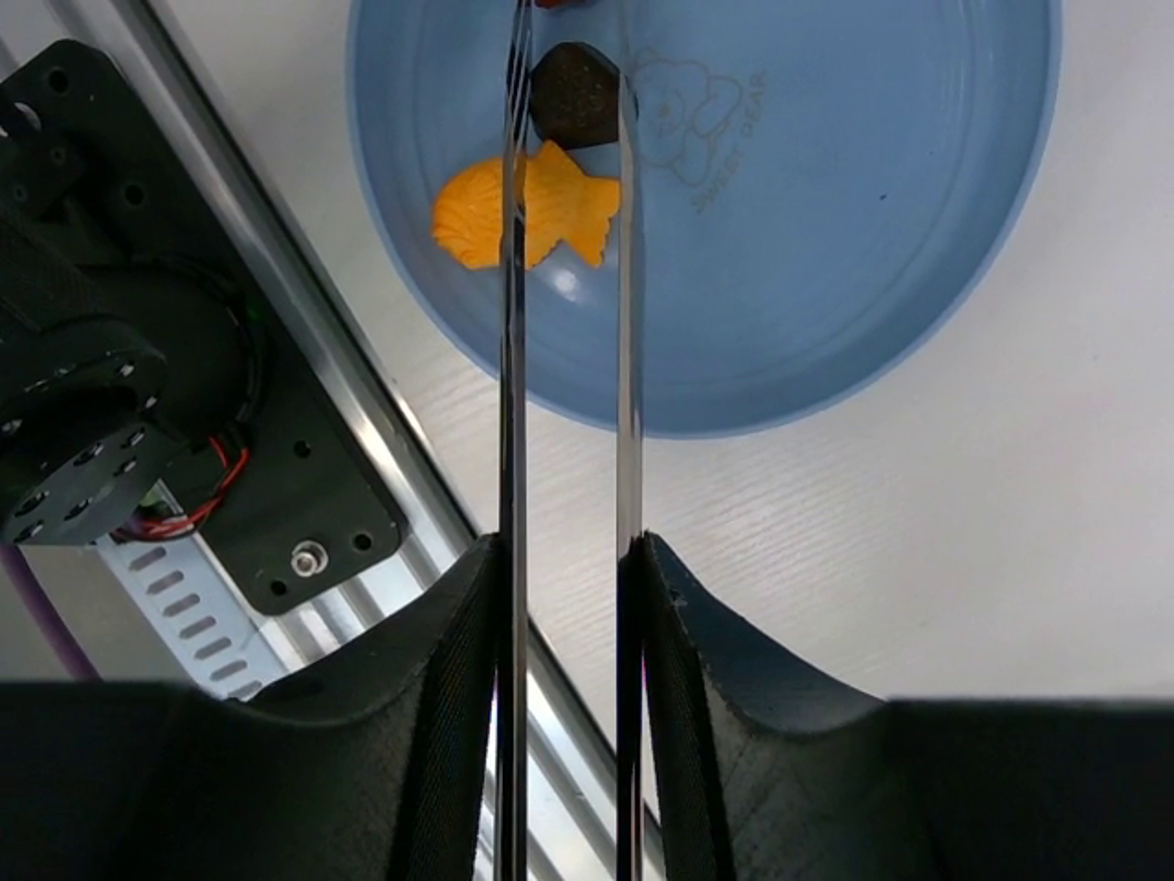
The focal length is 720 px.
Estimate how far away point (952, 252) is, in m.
0.215
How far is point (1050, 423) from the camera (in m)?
0.241
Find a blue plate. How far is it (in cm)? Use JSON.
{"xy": [841, 147], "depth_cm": 22.0}
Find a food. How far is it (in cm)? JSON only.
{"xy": [573, 81], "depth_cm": 20.8}
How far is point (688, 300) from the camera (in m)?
0.235
